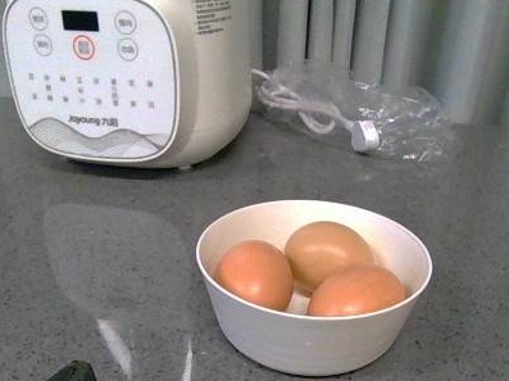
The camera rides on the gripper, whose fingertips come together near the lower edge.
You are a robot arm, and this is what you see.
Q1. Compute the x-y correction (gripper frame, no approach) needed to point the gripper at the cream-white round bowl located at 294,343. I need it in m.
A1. 0.010 m right, then 0.076 m down

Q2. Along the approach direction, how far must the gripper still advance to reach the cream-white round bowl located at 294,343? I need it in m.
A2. about 0.105 m

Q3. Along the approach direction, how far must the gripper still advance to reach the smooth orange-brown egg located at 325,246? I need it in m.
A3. about 0.172 m

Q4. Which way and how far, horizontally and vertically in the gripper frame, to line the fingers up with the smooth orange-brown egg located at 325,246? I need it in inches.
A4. 1.2 in right, then 2.5 in down

